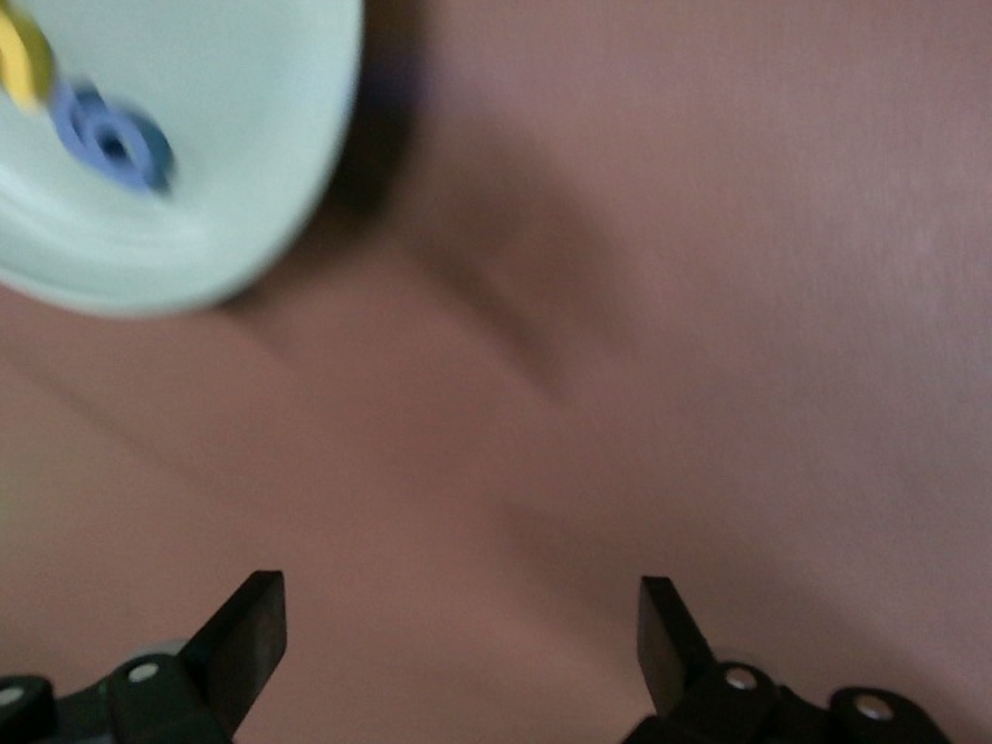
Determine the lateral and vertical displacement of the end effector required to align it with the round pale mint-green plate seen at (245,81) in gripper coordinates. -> 6.3 centimetres left / 14.7 centimetres up
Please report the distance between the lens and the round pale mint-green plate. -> 17.2 centimetres
